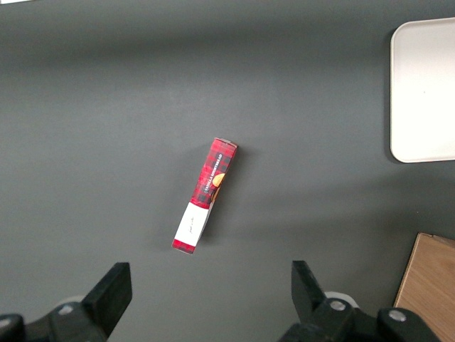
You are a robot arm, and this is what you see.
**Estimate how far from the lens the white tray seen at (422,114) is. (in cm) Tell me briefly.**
53.7 centimeters.

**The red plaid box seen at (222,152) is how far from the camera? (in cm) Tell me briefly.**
47.2 centimeters.

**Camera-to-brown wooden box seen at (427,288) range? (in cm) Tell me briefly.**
51.0 centimeters.

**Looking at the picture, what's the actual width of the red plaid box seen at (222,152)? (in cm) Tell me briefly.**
About 4.1 centimeters, judging by the image.

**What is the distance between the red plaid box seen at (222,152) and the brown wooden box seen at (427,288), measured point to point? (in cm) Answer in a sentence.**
I'd say 45.7 centimeters.

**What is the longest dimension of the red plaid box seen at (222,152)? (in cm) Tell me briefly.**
21.8 centimeters or so.

